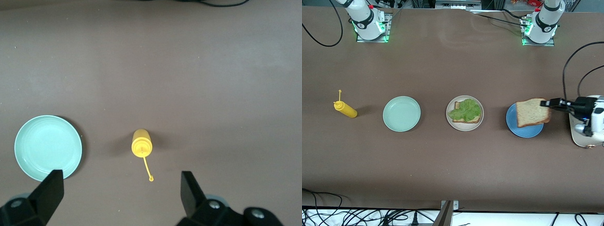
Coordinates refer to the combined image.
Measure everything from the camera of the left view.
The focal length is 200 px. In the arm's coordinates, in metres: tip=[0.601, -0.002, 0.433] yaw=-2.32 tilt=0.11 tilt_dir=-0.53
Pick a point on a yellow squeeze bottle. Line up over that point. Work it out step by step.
Yellow squeeze bottle: pixel (141, 143)
Spot straight below the gripper: (136, 121)
Error right in the image ~ 0.014 m
Error up in the image ~ -0.034 m
Image right, in the arm's axes = (cos(yaw), sin(yaw)) = (cos(-2.32), sin(-2.32)) = (-0.681, -0.732)
Image up, in the arm's axes = (-sin(yaw), cos(yaw)) = (0.732, -0.681)
Move = error right * image right + error up * image up = 0.014 * (-0.681, -0.732) + (-0.034) * (0.732, -0.681) = (-0.034, 0.013) m
Target = tip + move = (0.601, -0.002) + (-0.034, 0.013) = (0.567, 0.011) m
Distance to move = sqrt((-0.034)**2 + 0.013**2) = 0.036 m
Lined up before the move (within 0.02 m)? 0.036 >= 0.02, so no
